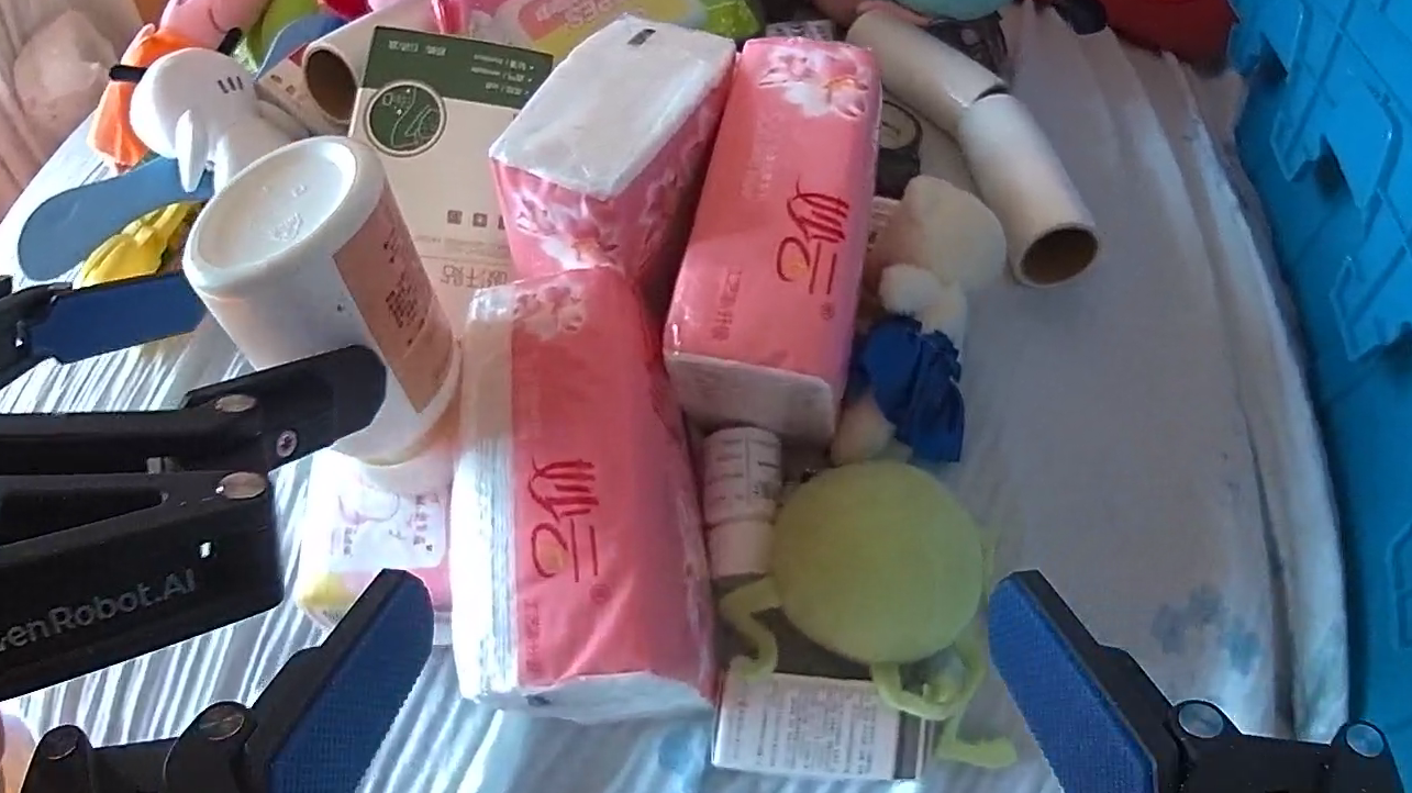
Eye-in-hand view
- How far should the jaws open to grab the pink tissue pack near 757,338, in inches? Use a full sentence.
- The pink tissue pack near 757,338 is approximately 1.9in in width.
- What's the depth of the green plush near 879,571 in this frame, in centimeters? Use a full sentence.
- In this image, the depth of the green plush near 879,571 is roughly 18.4cm.
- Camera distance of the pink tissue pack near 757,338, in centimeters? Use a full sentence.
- The range from the camera to the pink tissue pack near 757,338 is 17.2cm.
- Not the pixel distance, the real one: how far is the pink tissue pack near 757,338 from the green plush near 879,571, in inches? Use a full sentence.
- Measured point to point, the pink tissue pack near 757,338 and the green plush near 879,571 are 3.0in apart.
